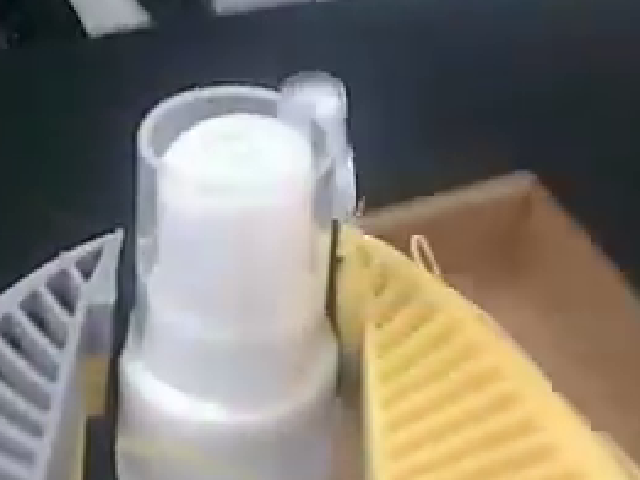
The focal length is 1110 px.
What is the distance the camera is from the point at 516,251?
1.627ft

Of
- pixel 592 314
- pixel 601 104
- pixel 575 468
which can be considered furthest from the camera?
pixel 601 104

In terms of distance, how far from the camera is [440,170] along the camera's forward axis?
1.814 ft

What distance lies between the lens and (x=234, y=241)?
117 millimetres

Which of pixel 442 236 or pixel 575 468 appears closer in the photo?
pixel 575 468

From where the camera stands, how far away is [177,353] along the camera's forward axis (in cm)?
12.4

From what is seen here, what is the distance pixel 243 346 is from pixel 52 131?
0.396 meters

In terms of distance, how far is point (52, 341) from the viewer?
11.4cm

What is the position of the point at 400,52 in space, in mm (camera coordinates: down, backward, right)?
(-103, -608, 45)

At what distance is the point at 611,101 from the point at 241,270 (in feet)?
1.755

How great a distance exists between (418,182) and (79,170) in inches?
6.47

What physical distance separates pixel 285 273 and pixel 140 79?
43.4 centimetres

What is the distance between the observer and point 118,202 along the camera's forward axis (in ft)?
1.578

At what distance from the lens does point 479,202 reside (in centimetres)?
47.7

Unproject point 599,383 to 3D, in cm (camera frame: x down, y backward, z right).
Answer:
(5.5, -45.3, 11.0)

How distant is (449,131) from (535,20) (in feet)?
0.422

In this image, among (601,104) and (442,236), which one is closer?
(442,236)

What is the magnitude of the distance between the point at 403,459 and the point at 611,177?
19.62 inches

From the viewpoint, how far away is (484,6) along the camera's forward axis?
65.8 centimetres

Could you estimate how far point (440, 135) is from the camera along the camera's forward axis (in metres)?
0.570

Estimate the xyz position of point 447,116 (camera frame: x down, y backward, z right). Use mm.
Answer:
(-65, -582, 67)

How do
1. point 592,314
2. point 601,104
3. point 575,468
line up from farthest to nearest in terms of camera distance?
point 601,104
point 592,314
point 575,468
